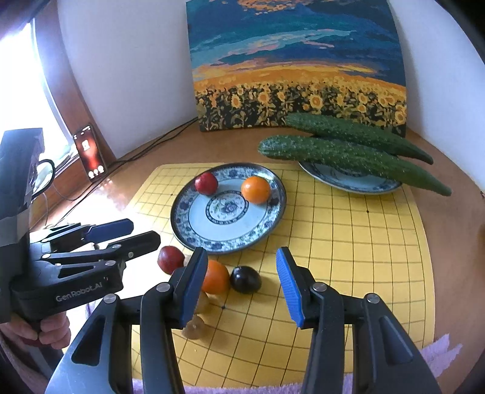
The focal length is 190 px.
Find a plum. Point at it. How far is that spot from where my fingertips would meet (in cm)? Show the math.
Where the fingertips would meet: at (245, 255), depth ≈ 12.9 cm
Plum: at (245, 279), depth ≈ 14.7 cm
Forward = object depth - fingertip depth = 14.7 - 12.9 = 1.8 cm
Right of the fingertips ≈ 0.1 cm
Down from the fingertips ≈ 2.7 cm
Total distance = √(forward² + right² + down²) = √(1.8² + 0.1² + 2.7²) = 3.2 cm
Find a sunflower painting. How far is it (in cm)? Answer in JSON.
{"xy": [297, 75], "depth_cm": 30.1}
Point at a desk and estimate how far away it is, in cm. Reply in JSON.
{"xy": [227, 145], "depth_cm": 35.9}
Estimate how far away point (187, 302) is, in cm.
7.2
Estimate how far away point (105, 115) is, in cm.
37.5
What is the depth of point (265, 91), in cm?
33.8
